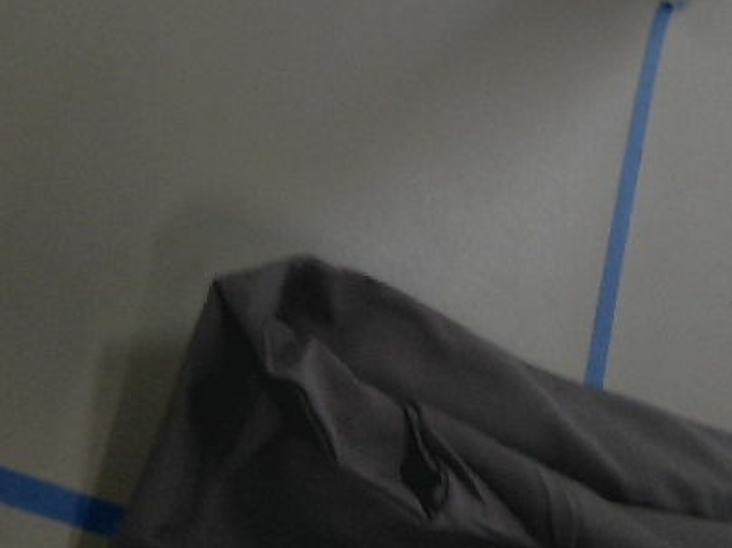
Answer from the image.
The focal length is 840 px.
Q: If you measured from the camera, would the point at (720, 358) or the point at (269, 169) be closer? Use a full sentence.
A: In the depth comparison of the point at (720, 358) and the point at (269, 169), the closer one is the point at (269, 169).
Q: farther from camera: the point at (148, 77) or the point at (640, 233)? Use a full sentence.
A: Looking at the point at (148, 77) and the point at (640, 233), the one further back is the point at (640, 233).
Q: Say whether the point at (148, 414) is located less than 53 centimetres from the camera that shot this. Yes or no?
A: yes
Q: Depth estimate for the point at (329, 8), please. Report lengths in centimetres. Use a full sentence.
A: Seen from the camera, the point at (329, 8) lies at a depth of 36.2 centimetres.
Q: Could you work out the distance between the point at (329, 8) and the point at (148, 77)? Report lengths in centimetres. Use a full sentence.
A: The distance from the point at (329, 8) to the point at (148, 77) is 8.9 centimetres.
